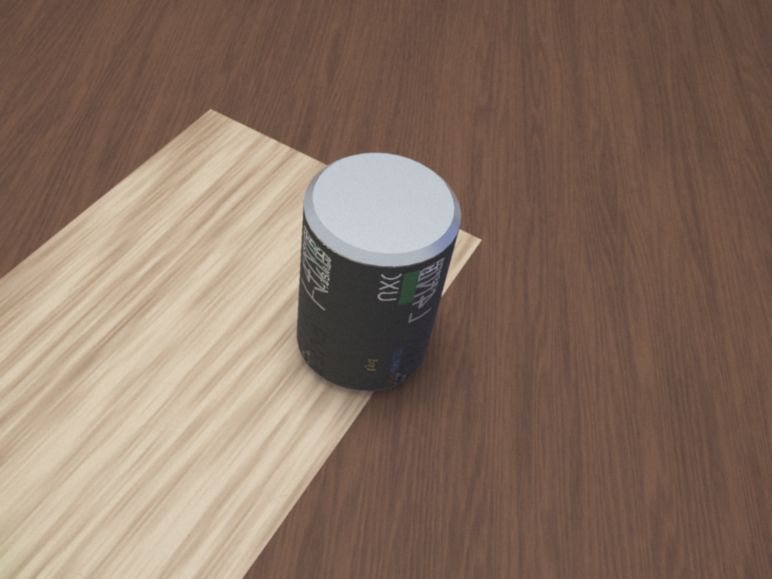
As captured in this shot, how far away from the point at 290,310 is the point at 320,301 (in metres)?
0.081

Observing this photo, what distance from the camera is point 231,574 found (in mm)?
372

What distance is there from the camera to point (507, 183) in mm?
563

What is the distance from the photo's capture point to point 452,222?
377mm

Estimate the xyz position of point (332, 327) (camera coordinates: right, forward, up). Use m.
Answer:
(-0.026, 0.403, -0.019)

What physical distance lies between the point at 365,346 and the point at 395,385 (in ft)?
0.151

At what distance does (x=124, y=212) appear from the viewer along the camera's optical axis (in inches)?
19.88

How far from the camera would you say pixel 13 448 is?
39.9cm

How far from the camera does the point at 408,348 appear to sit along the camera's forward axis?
0.419 meters

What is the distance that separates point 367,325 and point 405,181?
71 mm

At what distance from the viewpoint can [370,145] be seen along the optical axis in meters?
0.572

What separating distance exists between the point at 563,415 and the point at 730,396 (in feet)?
0.337

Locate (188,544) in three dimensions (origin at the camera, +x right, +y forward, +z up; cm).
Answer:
(-9.1, 37.9, -11.8)

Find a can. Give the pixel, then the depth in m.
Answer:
[372, 268], 0.362 m

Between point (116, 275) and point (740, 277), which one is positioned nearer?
point (116, 275)

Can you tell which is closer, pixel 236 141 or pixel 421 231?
pixel 421 231

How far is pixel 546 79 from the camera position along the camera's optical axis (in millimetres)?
647
